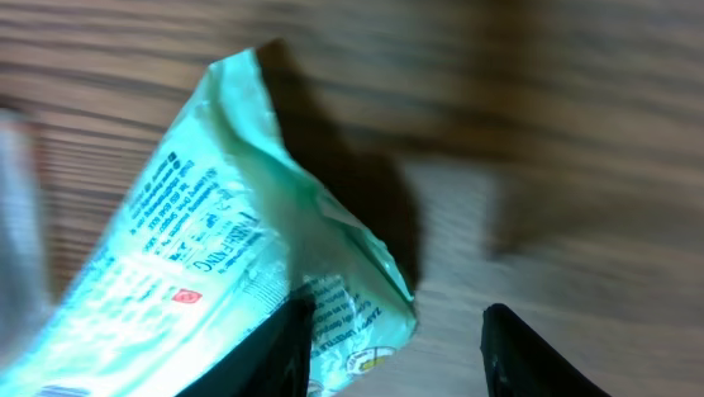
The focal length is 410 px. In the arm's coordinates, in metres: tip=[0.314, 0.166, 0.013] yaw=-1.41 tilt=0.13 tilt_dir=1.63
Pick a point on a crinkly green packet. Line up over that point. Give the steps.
Crinkly green packet: pixel (232, 231)
Where the gripper would land: (402, 310)
Gap right in the picture ≈ -0.038 m
Gap up in the picture ≈ 0.021 m
Picture right, in the arm's axes = (cos(yaw), sin(yaw)) = (cos(-1.41), sin(-1.41)) = (0.160, -0.987)
Picture up, in the arm's axes = (-sin(yaw), cos(yaw)) = (0.987, 0.160)
Move = gap right · picture right + gap up · picture up = -0.038 · (0.160, -0.987) + 0.021 · (0.987, 0.160) = (0.015, 0.041) m
Target = tip + move = (0.314, 0.166) + (0.015, 0.041) = (0.329, 0.207) m
Length of the move = √(0.015² + 0.041²) = 0.044 m
Lined up to begin with (within 0.02 m)? 0.044 ≥ 0.02, so no
